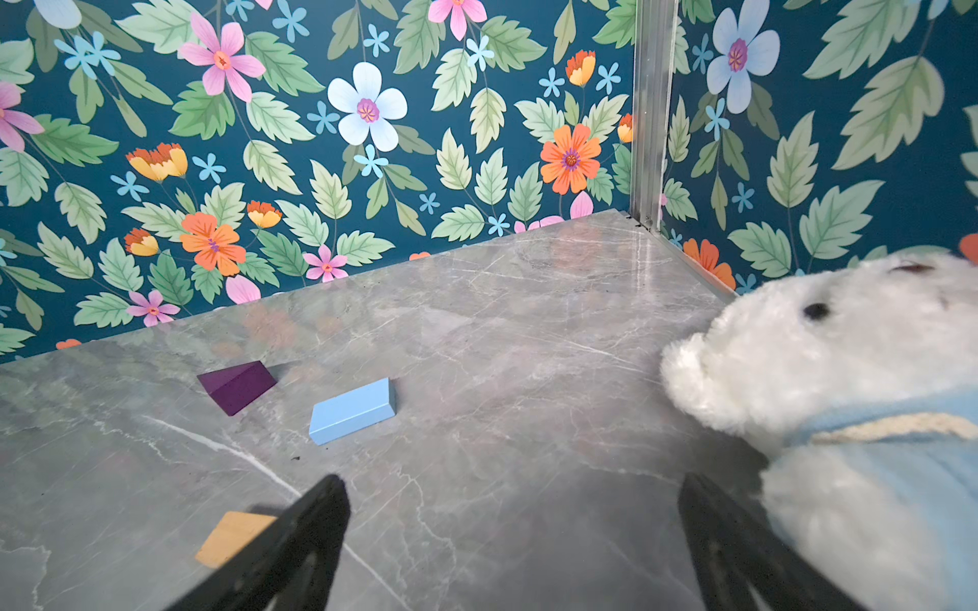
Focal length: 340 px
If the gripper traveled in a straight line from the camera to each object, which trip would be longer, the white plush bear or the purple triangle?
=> the purple triangle
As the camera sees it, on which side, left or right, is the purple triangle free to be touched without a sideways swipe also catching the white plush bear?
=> left
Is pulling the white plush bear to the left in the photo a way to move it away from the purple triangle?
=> no
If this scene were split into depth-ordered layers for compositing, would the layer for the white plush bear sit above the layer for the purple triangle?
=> yes
